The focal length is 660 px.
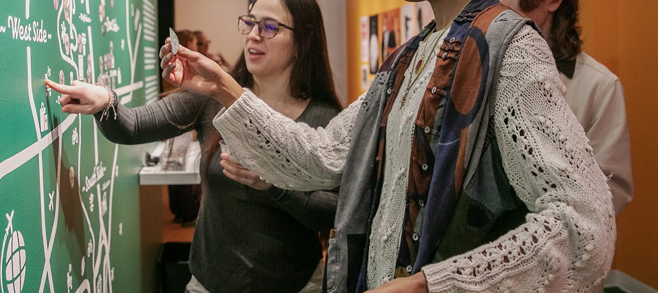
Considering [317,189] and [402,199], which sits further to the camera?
[317,189]

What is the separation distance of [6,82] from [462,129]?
72 cm

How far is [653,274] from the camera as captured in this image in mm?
3379

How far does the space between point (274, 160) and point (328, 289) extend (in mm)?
286

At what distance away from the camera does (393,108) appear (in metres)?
1.24

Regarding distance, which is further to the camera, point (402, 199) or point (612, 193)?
point (612, 193)

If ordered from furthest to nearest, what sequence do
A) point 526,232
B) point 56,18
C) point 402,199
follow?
1. point 56,18
2. point 402,199
3. point 526,232

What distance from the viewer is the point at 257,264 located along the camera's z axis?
1.84m

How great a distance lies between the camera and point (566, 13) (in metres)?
1.91

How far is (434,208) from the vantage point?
1.02m

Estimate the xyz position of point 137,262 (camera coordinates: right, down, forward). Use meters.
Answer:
(-0.84, 0.51, 2.95)

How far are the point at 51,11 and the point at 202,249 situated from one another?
828 millimetres

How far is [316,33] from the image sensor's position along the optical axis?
175 cm

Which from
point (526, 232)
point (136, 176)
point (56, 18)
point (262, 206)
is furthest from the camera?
point (136, 176)

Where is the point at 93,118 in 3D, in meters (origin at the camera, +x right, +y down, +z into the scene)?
(-0.66, -0.08, 1.85)

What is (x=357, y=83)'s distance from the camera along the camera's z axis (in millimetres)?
2000

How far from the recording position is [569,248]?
933 millimetres

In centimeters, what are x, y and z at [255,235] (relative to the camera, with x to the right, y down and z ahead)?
(-20, 24, 184)

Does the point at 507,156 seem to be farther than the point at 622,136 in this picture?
No

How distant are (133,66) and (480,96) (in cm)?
209

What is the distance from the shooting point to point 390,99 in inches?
49.6

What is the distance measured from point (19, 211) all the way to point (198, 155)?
1346 mm

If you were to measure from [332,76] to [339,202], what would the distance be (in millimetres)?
633
